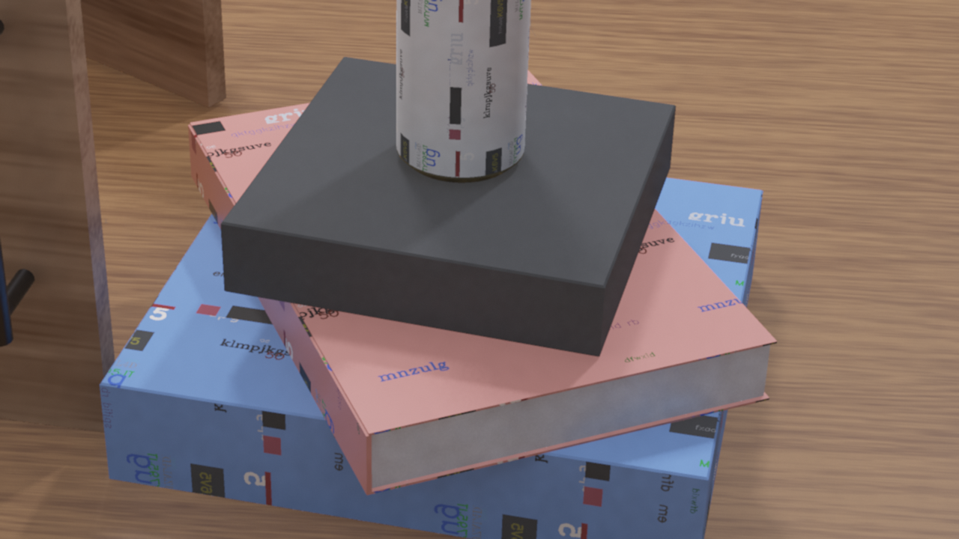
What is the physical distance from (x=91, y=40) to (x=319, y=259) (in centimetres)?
40.1

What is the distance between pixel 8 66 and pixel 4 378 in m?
0.15

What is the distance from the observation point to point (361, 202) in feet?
2.51

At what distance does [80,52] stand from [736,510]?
318 mm

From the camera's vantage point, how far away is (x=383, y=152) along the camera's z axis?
79.9 cm

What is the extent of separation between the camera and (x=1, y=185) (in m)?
0.75

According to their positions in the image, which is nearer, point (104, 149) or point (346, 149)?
point (346, 149)

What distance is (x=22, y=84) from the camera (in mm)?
724

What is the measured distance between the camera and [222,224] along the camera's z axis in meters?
0.75

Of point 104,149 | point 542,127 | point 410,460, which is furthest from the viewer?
point 104,149

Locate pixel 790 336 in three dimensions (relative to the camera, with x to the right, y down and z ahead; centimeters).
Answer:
(14.4, 3.1, 88.8)

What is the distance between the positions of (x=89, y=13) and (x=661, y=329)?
470 millimetres

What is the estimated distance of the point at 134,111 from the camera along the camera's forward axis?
1054mm

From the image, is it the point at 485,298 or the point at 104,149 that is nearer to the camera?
the point at 485,298

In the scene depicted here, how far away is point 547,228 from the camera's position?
75.1cm

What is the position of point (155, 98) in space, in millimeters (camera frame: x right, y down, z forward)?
(-180, -95, 1067)

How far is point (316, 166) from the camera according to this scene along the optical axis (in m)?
0.79
